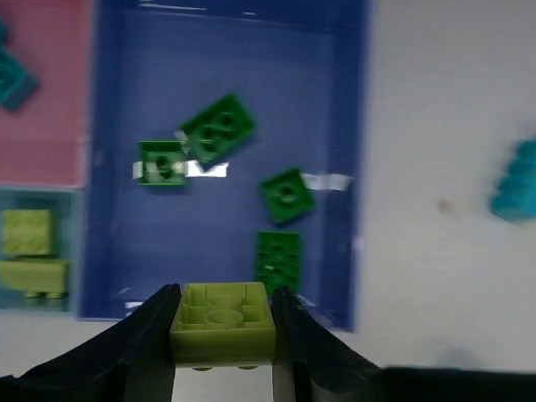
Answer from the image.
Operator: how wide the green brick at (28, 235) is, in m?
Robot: 0.04
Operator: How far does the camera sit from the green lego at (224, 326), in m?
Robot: 0.11
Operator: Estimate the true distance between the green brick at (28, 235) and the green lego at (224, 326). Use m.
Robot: 0.22
